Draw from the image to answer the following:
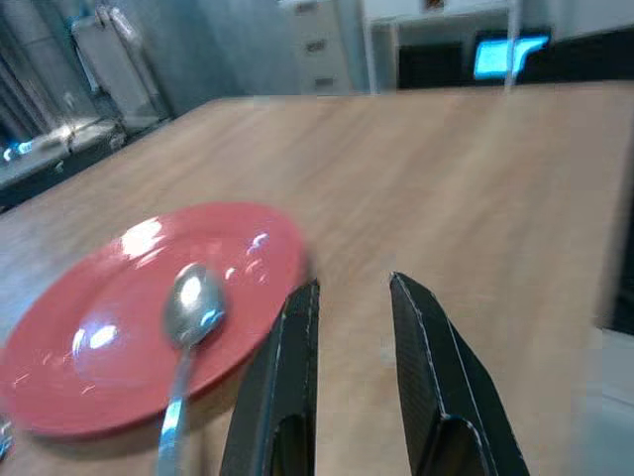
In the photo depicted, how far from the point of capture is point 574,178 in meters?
0.297

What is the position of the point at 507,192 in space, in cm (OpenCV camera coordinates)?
(14.0, -3.1, 30.3)

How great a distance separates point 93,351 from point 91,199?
0.318m

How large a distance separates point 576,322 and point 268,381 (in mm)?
194

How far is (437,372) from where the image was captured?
7.2 cm

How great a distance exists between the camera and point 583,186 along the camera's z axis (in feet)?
0.940

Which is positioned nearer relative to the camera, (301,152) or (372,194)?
(372,194)

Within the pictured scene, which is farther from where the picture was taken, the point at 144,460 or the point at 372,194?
the point at 372,194

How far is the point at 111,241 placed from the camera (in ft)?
1.293

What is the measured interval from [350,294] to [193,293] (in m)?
0.100

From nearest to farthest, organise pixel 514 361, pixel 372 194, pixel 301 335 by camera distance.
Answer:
pixel 301 335 → pixel 514 361 → pixel 372 194

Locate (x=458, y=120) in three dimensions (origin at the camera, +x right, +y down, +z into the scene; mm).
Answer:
(145, -120, 429)

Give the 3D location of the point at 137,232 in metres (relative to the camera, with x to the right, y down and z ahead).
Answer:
(-0.162, -0.002, 0.359)

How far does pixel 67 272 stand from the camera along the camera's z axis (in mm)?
333

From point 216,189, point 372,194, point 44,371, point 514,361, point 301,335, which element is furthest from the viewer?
point 216,189

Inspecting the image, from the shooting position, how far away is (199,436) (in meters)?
0.202

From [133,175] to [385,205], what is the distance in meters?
0.384

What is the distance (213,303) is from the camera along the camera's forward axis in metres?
0.254

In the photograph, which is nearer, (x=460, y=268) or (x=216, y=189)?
(x=460, y=268)

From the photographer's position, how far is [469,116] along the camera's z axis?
1.415 feet

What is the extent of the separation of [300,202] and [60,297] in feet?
0.670

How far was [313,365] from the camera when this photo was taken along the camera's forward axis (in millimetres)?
76

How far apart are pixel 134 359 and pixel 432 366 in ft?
0.723
